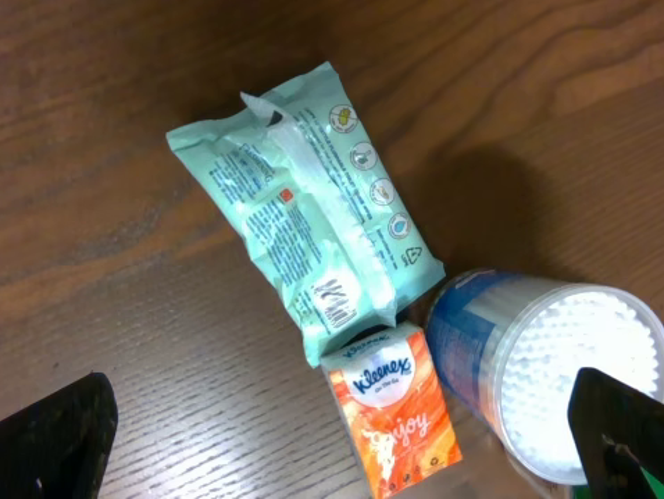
### what side of the gripper is the mint wipes pack seen at (281, 160) on, horizontally speaking, in this image?
Left

### Should the gripper translate right or left in the image frame to decrease separation from the orange Kleenex pack seen at (381, 369)?
Right

### Ignoring left and right, is the mint wipes pack seen at (281, 160) up or down from the barcode seen at (334, 303) in the picture?
Up

### Given the location of the barcode seen at (334, 303), what camera-frame translation (left/right, up/down, forward/back) would bring the orange Kleenex pack seen at (381, 369) to it? (in centimeters) Round it.
Left by 2 cm / up by 3 cm / forward by 0 cm

